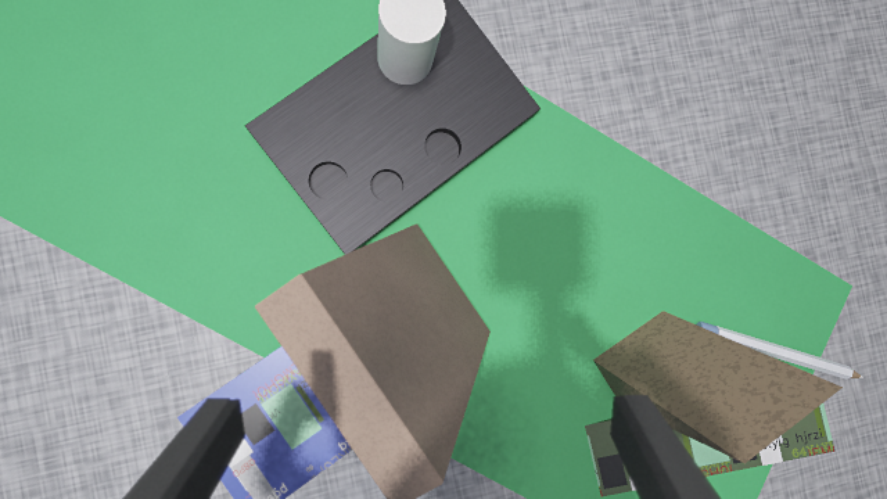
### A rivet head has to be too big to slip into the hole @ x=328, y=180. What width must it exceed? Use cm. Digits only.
2.6

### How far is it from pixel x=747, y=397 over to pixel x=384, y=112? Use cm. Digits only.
27.8

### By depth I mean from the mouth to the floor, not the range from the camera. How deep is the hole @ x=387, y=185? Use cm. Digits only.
0.8

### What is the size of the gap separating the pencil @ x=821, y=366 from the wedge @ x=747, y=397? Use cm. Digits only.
1.1

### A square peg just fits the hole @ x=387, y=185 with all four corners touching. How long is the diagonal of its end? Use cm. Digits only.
2.2

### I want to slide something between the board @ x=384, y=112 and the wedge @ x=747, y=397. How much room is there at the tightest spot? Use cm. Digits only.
16.6

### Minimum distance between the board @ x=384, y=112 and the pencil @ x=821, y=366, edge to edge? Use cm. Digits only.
19.5

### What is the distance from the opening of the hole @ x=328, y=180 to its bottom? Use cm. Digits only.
0.9

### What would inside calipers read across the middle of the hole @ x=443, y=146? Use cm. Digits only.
2.5

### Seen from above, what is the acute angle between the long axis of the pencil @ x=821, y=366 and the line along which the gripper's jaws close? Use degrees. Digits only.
17

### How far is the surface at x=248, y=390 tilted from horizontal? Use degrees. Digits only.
0

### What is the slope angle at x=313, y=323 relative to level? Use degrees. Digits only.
21

